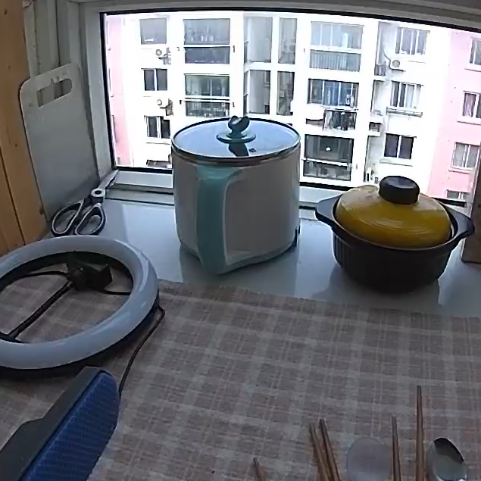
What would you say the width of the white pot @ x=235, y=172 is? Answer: 15.9 cm
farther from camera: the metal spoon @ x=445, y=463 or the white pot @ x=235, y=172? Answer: the white pot
